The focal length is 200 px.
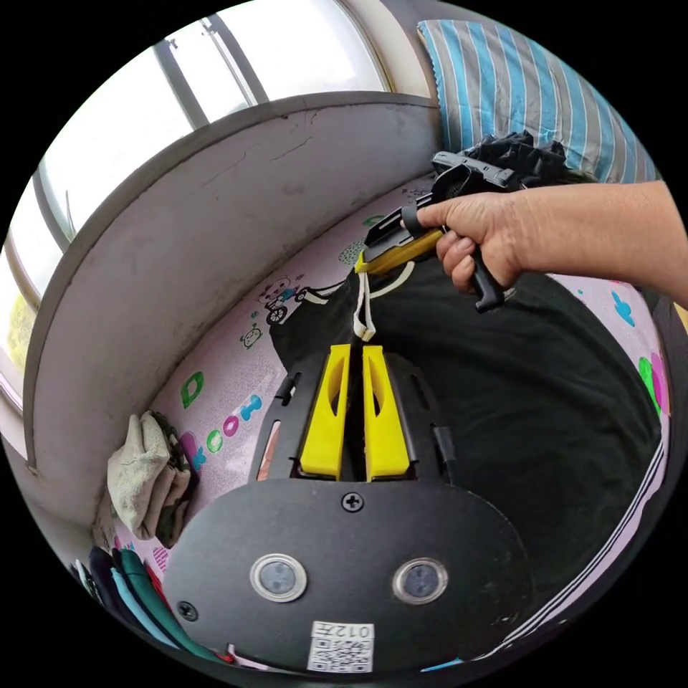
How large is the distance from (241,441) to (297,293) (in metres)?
0.396

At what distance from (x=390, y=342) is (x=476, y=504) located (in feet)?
1.036

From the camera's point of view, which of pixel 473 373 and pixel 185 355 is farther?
pixel 185 355

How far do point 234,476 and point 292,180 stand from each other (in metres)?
0.845

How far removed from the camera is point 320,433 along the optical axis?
73mm

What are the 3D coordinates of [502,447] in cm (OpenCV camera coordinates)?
(21.1, 13.2, 20.2)

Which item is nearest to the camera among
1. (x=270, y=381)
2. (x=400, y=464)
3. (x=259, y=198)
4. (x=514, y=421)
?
(x=400, y=464)

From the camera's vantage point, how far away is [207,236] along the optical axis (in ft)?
1.537

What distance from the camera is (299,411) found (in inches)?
3.19

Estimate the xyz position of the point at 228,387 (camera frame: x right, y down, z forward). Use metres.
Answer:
(-0.283, 0.091, 0.432)

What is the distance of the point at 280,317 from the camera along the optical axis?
503 millimetres

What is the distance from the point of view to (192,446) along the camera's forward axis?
0.372m

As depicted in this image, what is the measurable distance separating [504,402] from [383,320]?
25.3 centimetres

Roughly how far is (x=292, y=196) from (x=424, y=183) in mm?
718

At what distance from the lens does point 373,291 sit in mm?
435

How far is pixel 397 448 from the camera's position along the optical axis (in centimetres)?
6.7

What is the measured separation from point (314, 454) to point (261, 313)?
21.58 inches

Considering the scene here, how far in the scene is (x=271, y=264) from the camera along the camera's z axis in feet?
2.174

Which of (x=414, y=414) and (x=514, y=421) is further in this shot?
(x=514, y=421)

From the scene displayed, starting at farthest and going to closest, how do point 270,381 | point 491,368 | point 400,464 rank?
point 270,381
point 491,368
point 400,464

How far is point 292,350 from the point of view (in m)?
0.420

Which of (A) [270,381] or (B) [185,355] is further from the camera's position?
(B) [185,355]

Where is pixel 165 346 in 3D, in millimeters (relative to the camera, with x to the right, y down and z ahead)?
(-622, -9, 531)
